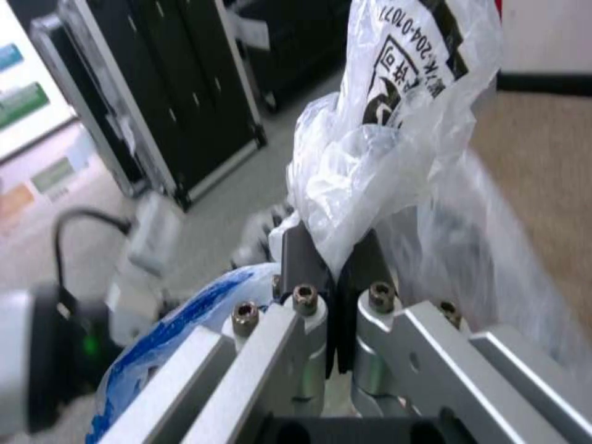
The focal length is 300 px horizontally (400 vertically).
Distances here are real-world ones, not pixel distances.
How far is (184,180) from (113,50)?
415 mm

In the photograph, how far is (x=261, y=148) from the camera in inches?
53.76

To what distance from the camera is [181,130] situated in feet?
3.847

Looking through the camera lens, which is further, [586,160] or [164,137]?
[164,137]

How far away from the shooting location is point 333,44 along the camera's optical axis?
5.343 feet

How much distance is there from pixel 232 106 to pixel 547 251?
1097 millimetres

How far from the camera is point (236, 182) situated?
1.246 m

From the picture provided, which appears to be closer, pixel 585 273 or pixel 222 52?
pixel 585 273

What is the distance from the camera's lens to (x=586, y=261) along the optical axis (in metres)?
0.509

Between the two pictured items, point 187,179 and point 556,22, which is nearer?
point 556,22

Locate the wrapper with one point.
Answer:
(395, 141)

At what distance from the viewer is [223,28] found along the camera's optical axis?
3.802 feet

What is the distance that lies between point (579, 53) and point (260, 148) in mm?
1100

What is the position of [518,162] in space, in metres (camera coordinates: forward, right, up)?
(0.716, 0.544, 0.109)

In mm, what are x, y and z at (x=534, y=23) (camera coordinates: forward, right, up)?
(838, 686, 428)

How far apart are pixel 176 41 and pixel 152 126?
253 millimetres

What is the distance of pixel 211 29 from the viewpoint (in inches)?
44.83

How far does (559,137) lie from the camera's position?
2.342 ft
